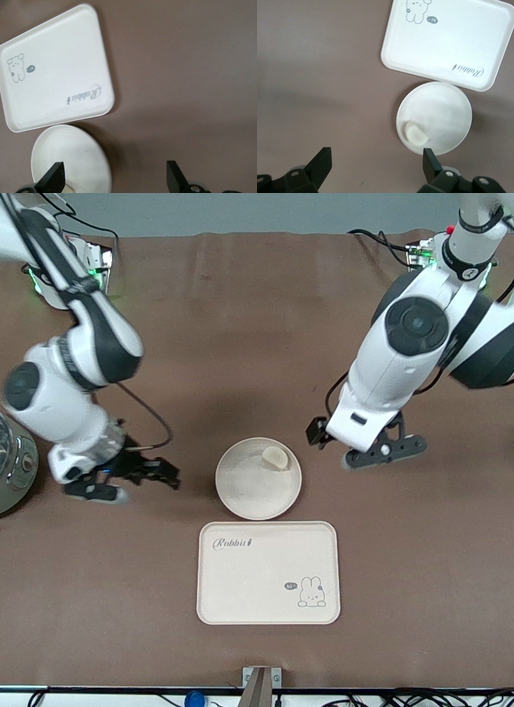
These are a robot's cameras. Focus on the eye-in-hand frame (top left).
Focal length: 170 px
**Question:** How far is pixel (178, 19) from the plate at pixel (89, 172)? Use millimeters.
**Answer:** 322 millimeters

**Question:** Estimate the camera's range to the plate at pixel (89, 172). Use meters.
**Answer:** 0.338 meters

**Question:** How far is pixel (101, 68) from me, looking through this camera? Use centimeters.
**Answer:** 32.2 centimeters

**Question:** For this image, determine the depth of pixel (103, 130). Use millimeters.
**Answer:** 334 millimeters

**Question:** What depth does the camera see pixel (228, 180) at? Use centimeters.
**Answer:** 26.3 centimeters

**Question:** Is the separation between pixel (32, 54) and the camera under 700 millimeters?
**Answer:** yes

